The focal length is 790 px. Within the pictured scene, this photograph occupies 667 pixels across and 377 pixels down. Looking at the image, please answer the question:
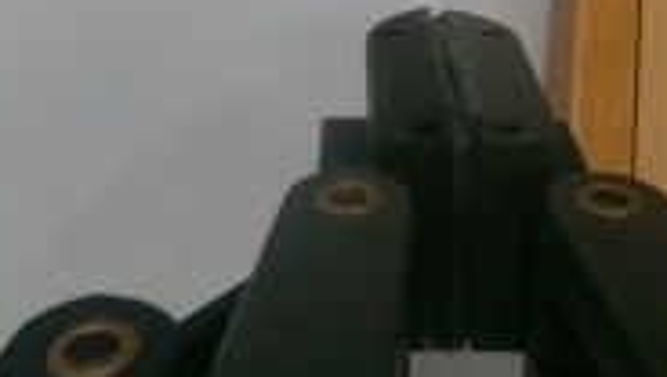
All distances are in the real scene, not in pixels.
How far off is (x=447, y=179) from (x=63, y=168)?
0.07 metres

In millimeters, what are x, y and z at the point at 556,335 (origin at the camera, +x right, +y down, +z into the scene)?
(22, 14, 79)

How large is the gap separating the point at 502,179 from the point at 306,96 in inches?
2.19

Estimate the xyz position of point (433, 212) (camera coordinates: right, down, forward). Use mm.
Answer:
(11, 2, 85)

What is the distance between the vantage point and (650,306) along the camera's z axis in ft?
0.20

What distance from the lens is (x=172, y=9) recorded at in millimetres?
136

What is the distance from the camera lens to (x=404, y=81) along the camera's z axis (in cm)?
9.3

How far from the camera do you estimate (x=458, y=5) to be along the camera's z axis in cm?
13.6

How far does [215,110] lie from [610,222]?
0.247 feet

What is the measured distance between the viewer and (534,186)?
82 mm

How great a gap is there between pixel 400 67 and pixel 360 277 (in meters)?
0.04

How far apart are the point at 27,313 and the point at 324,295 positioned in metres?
0.07

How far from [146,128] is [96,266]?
0.076 feet

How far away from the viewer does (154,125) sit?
0.13 metres

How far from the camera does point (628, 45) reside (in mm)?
125

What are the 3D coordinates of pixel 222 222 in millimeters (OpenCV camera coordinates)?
(-17, 5, 125)

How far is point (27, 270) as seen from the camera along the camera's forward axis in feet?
0.41

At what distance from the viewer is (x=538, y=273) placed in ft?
0.27
